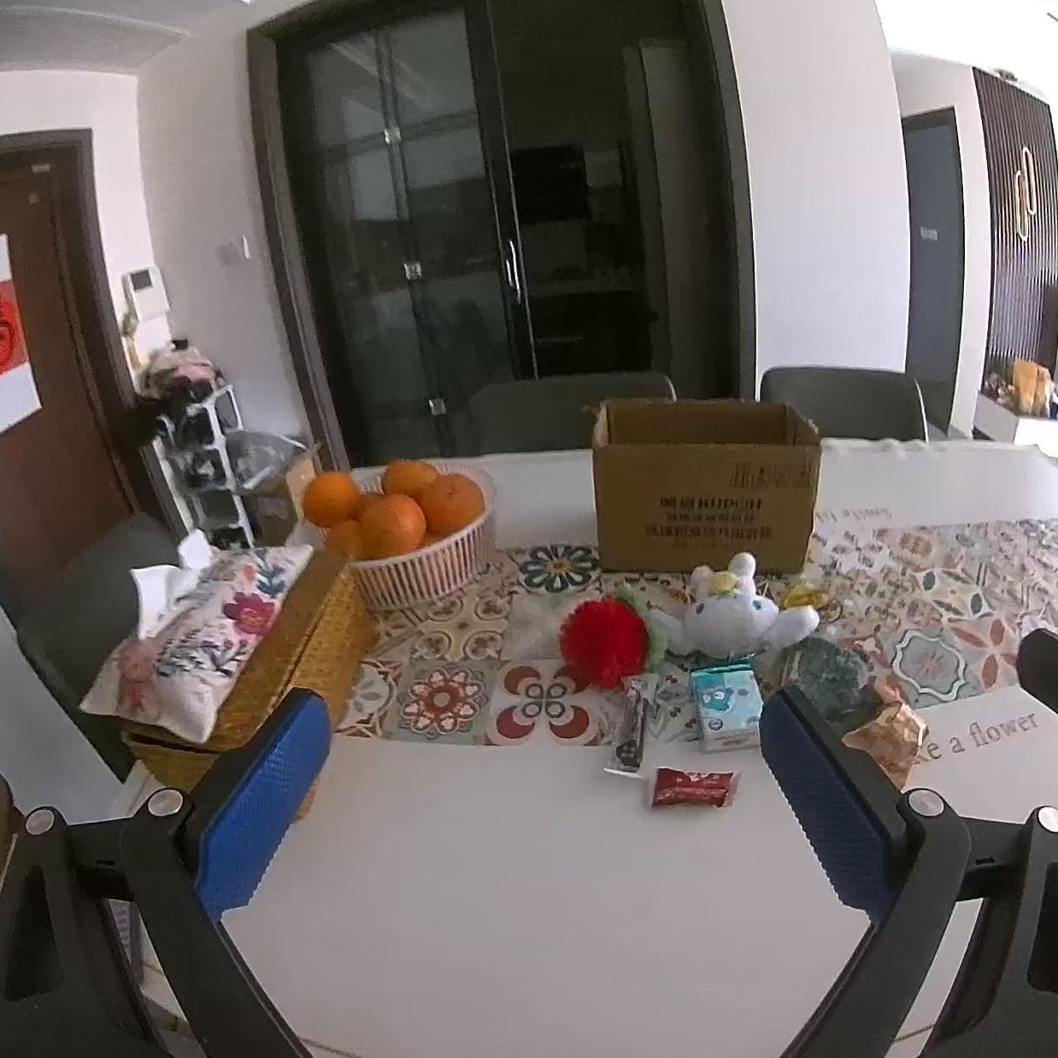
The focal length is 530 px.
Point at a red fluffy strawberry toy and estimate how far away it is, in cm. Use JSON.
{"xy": [604, 643], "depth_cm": 42.1}
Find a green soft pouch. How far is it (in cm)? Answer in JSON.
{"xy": [829, 668], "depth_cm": 38.4}
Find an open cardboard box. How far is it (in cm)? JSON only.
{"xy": [705, 493], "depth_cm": 50.5}
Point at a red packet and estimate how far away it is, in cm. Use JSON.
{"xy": [692, 788], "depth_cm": 33.0}
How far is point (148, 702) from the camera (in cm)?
29.2
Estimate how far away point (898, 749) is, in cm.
31.0
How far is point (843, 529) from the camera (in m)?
0.603
